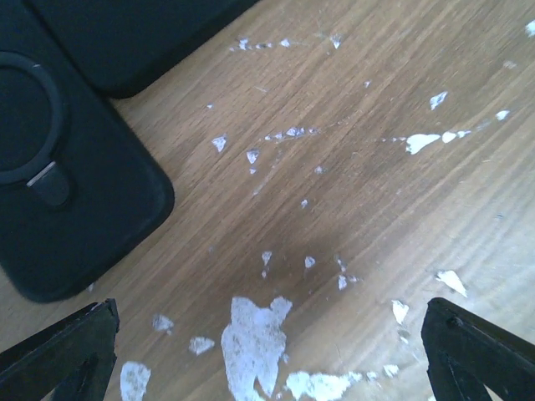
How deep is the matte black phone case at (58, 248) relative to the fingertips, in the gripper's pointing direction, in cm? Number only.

4.3

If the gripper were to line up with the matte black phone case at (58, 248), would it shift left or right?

left

